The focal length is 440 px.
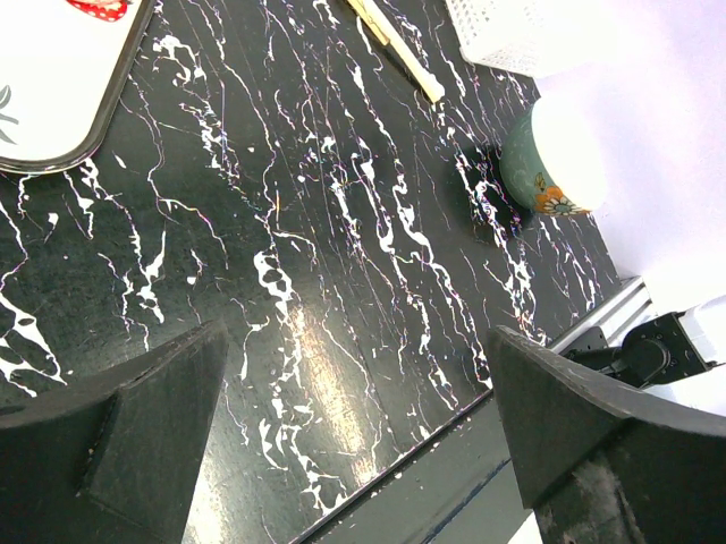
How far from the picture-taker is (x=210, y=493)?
28.3 cm

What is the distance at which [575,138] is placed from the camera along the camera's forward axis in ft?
1.86

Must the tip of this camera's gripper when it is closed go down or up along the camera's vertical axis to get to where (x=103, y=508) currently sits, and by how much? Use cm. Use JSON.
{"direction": "down", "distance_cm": 2.2}

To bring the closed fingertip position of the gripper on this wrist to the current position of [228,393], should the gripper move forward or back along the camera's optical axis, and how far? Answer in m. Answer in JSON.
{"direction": "forward", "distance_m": 0.157}

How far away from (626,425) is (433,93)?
51.7cm

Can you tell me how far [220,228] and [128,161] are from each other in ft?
0.25

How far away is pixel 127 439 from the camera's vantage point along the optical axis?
0.09m

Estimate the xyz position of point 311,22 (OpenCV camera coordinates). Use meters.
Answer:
(-0.055, -0.261, 0.451)

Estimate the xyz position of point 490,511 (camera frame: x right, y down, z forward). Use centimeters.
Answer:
(11.8, 22.1, 41.0)

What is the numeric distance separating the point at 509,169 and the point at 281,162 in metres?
0.30

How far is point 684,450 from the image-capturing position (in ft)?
0.20

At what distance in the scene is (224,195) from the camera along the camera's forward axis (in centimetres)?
34.4

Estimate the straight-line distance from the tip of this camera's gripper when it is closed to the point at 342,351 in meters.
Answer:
0.22

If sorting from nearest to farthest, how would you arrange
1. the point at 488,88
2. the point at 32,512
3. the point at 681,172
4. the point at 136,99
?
the point at 32,512 < the point at 136,99 < the point at 488,88 < the point at 681,172

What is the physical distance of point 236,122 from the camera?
0.37 m

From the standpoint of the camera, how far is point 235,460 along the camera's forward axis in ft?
0.97

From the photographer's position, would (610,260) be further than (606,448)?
Yes

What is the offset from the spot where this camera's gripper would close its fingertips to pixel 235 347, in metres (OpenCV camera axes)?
(-0.091, 0.032, 0.168)

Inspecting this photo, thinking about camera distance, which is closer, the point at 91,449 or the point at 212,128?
the point at 91,449

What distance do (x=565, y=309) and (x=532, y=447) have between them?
1.707ft

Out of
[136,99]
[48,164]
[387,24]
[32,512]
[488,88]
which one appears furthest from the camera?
[488,88]

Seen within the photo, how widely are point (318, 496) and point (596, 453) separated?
0.932 ft

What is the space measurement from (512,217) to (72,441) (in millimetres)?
561

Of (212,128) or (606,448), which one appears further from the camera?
(212,128)

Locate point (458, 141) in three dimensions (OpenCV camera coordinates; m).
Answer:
(0.116, -0.167, 0.543)

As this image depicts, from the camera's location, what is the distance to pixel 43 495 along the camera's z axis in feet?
0.21

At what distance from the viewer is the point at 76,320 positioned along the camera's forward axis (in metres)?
0.27
